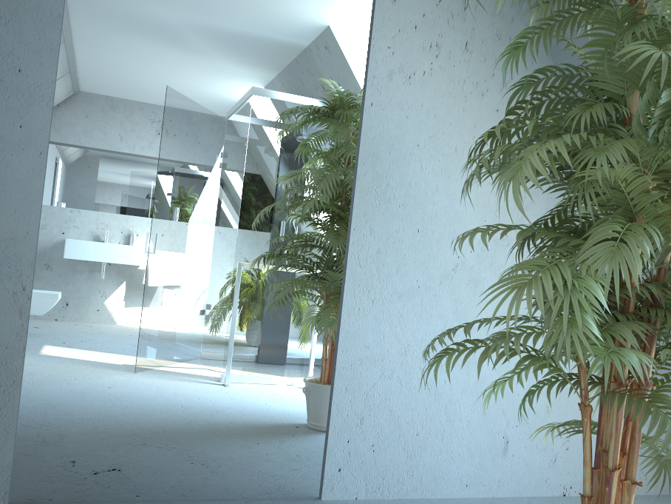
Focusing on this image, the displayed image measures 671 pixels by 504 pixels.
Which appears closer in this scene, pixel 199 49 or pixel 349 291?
pixel 199 49

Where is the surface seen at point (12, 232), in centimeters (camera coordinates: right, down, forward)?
(-106, -6, 214)

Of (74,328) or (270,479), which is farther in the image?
(270,479)

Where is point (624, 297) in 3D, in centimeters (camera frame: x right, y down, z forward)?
(70, 11, 158)

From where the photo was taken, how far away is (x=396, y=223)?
2599 millimetres

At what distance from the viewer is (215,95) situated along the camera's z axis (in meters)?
2.37

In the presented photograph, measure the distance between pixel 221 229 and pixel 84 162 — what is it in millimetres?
514

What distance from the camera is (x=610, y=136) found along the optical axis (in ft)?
5.31

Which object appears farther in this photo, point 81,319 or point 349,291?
point 349,291

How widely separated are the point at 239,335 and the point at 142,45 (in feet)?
3.54

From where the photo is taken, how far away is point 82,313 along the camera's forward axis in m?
2.23

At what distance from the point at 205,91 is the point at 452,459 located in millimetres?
1752

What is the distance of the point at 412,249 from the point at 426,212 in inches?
6.3

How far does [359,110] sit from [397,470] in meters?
1.43

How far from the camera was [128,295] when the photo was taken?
228 cm

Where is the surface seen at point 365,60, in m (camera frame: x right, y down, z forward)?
(0.12, -0.75, 2.56)

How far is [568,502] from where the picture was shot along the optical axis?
2.81 m

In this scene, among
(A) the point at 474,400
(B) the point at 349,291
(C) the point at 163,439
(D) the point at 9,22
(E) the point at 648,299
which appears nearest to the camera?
(E) the point at 648,299

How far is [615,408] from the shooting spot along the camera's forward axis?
63.5 inches

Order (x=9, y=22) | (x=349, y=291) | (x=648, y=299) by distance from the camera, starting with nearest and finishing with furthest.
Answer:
1. (x=648, y=299)
2. (x=9, y=22)
3. (x=349, y=291)

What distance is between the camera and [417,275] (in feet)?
8.64

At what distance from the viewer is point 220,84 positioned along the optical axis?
7.79 feet

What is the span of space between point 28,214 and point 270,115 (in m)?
0.90
